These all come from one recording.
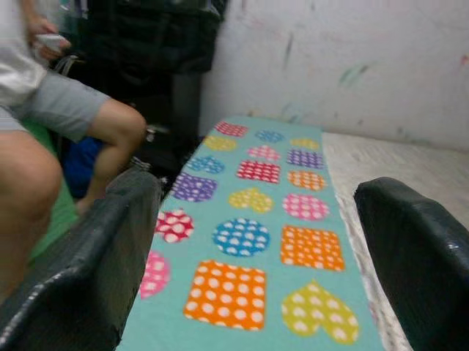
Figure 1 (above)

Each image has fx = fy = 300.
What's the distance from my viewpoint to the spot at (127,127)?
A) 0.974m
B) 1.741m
A
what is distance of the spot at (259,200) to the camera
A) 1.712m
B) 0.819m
B
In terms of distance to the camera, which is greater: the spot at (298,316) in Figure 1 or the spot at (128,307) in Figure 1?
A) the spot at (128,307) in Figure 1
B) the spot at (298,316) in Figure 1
B
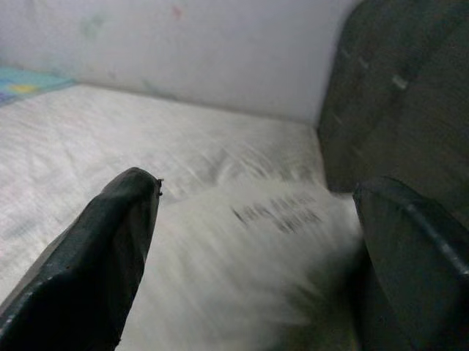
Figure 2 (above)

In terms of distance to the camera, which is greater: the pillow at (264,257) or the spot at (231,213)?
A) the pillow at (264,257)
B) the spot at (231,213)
B
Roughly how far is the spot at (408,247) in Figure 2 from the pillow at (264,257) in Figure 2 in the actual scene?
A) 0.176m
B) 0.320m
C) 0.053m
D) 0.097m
B
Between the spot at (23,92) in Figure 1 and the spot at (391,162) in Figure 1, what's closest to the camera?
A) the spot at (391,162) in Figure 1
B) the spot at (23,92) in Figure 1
B
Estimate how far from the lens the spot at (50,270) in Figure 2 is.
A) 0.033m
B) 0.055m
B
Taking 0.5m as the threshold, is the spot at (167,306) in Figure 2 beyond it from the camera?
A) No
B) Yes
A
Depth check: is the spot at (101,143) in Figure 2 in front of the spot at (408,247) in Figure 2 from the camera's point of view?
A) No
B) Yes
A
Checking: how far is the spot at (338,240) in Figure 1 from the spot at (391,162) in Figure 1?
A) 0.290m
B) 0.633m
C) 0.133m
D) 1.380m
B
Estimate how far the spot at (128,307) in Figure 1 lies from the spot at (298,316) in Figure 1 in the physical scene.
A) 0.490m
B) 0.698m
A
